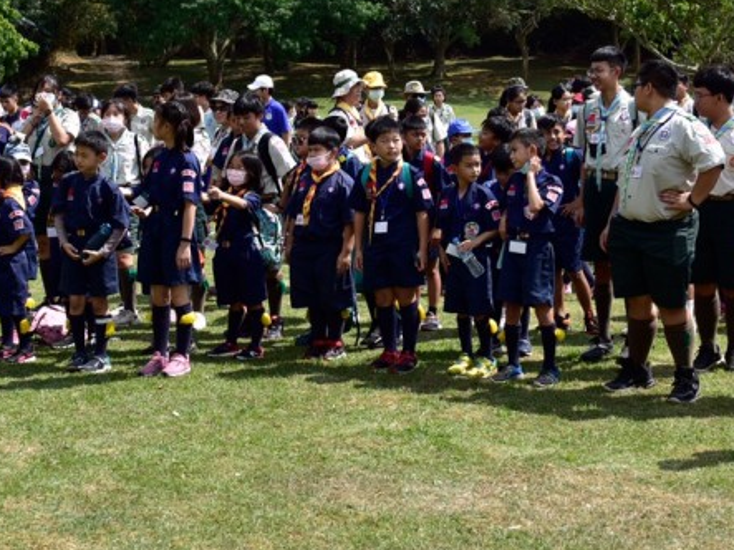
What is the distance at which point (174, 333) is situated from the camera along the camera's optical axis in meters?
9.19

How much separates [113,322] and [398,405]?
3.60m

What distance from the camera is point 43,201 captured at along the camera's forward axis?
1110 centimetres

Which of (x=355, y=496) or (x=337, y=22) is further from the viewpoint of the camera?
(x=337, y=22)

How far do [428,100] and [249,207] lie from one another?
578 centimetres

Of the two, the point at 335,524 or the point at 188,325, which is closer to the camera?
the point at 335,524

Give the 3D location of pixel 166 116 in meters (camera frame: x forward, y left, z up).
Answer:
(8.91, 1.47, 1.16)

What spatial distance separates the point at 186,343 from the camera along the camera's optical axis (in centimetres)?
903

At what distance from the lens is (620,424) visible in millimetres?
7360

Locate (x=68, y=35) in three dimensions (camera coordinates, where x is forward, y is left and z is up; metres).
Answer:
(50.62, 12.52, 10.04)

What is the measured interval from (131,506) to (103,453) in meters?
0.95

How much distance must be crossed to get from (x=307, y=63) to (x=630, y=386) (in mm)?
48235

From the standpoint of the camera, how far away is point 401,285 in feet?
29.4

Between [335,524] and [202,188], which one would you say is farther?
[202,188]

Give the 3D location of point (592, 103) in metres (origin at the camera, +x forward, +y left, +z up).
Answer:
(10.46, -1.93, 1.47)

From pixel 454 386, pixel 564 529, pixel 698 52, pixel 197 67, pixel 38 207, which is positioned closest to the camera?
pixel 564 529

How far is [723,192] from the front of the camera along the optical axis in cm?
821

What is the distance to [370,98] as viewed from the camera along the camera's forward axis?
12.7m

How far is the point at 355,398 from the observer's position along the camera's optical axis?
8115mm

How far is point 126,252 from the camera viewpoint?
412 inches

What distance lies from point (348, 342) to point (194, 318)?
1.55 meters

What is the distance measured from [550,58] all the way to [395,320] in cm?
4799

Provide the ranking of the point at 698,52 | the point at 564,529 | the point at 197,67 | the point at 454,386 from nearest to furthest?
the point at 564,529 → the point at 454,386 → the point at 698,52 → the point at 197,67
